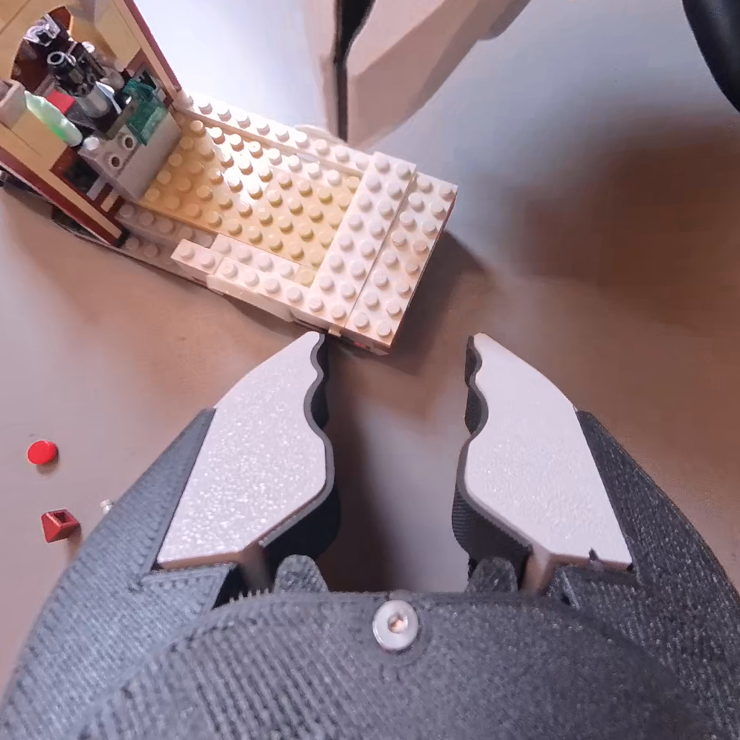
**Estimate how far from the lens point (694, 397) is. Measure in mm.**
The camera is 134mm from point (694, 397).

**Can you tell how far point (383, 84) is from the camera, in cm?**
About 9cm.

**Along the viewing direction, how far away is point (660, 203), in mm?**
Looks like 151mm.

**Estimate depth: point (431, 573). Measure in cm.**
Around 13cm.

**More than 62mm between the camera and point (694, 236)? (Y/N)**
Y

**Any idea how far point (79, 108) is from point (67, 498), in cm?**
Around 13cm.

